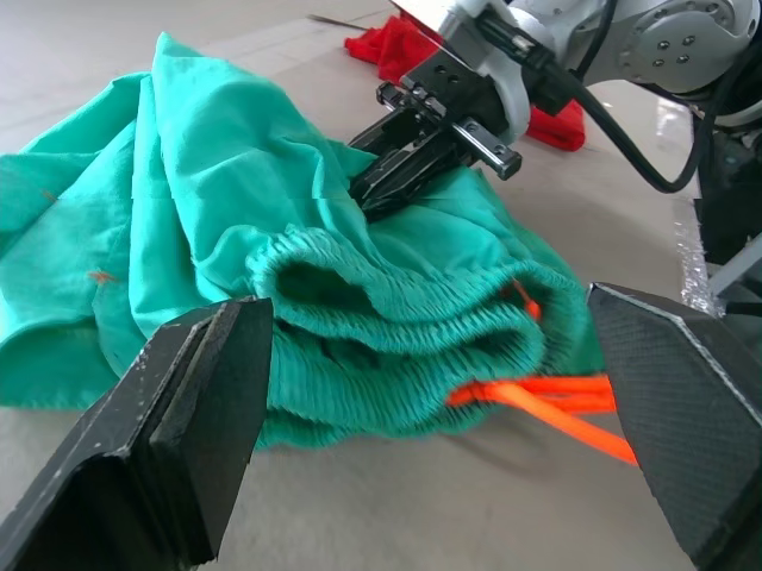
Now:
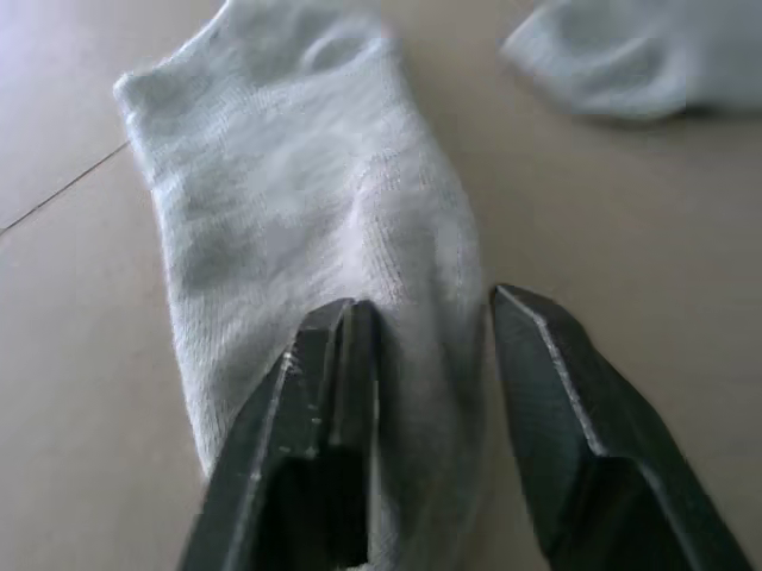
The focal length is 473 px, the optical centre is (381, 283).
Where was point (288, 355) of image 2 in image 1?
on the gripper
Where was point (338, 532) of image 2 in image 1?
on the gripper
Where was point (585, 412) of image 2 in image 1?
on the gripper
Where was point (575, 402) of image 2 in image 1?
on the gripper
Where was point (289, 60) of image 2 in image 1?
out of view
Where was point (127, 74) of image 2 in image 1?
out of view
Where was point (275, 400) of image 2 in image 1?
on the gripper
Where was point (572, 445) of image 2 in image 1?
on the gripper
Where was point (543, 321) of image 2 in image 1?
on the gripper
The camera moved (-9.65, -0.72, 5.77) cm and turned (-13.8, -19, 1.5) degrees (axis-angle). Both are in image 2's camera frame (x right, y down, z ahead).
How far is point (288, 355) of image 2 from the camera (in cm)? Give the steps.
Same point in image 1: it moves with the camera, so can't triangulate
Depth by eye ≈ 7.1 cm
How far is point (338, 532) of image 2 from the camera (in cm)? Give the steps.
Same point in image 1: it moves with the camera, so can't triangulate
Depth by eye ≈ 6.5 cm
